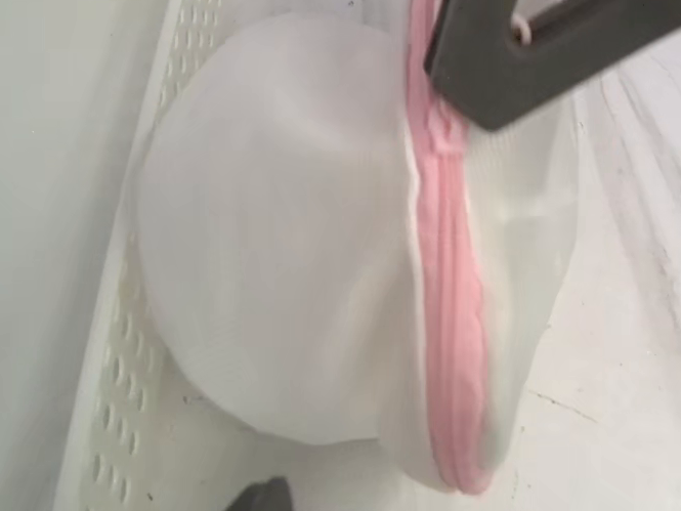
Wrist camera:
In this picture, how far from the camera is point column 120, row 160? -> Roughly 37.7 centimetres from the viewpoint.
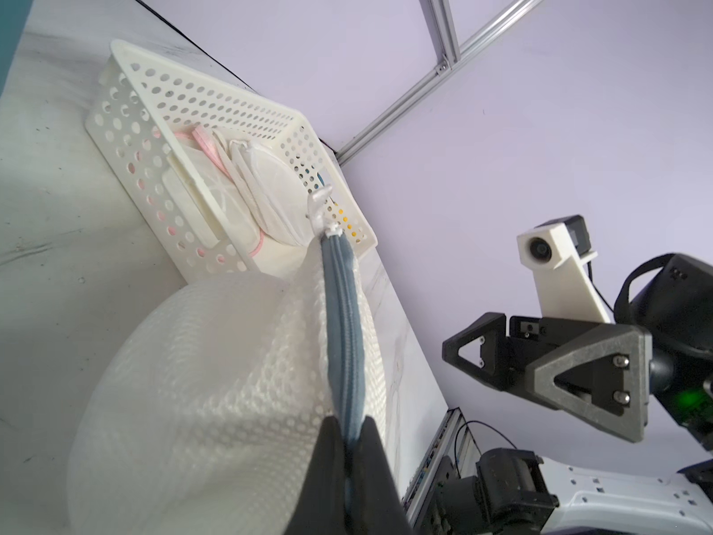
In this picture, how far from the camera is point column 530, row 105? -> Roughly 69.2 centimetres from the viewpoint.
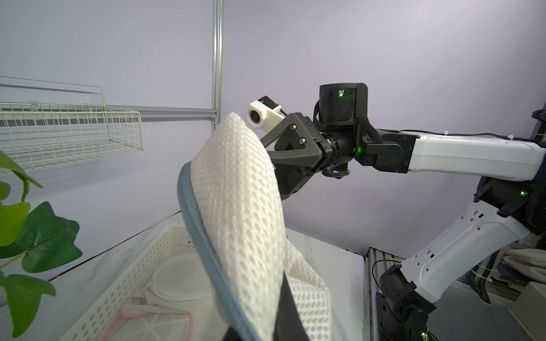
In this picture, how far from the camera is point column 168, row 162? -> Roughly 70.6 centimetres from the viewpoint.
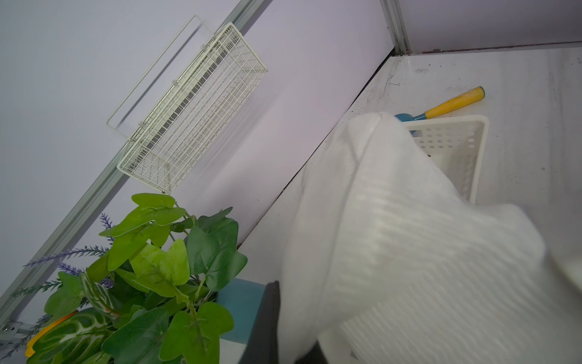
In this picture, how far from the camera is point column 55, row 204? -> Roughly 40.7 centimetres from the viewpoint.
